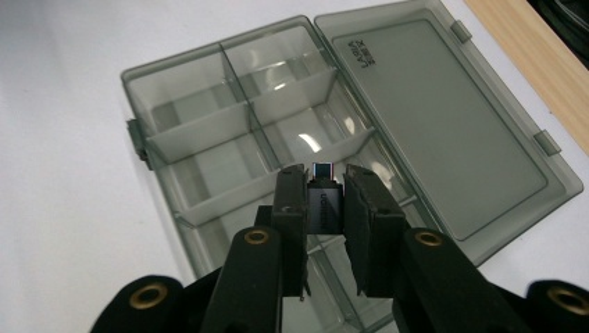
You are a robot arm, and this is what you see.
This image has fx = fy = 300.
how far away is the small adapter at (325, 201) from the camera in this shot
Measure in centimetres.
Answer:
9.1 cm.
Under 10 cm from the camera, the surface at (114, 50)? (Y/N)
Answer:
N.
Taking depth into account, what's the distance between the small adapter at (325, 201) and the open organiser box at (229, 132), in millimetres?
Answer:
132 mm.
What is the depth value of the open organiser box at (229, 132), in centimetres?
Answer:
20.7 cm.
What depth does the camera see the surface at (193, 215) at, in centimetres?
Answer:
16.9 cm.
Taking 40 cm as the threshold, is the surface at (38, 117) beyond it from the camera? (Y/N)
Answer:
N.
